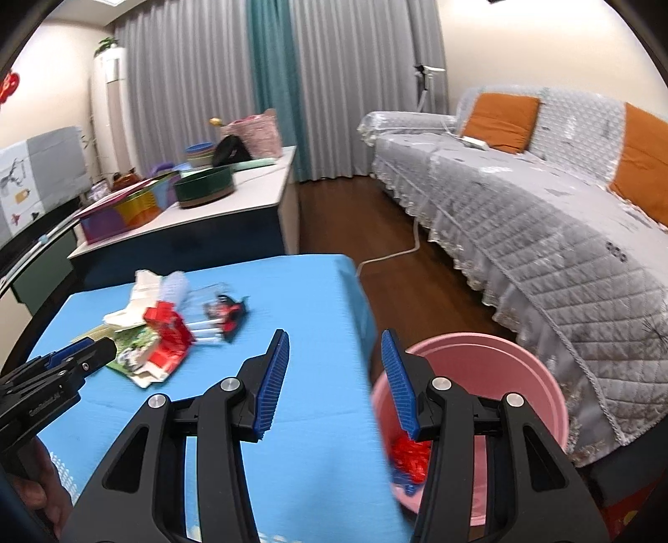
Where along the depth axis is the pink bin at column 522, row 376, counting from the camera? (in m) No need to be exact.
I'd estimate 0.26 m.
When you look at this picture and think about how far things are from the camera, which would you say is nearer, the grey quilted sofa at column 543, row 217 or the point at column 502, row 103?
The grey quilted sofa at column 543, row 217 is the nearer one.
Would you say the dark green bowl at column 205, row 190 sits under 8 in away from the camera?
No.
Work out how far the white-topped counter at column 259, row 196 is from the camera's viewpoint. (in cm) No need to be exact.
It's 45 cm away.
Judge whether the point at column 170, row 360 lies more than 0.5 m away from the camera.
No.
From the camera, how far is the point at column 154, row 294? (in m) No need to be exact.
Around 0.34 m.
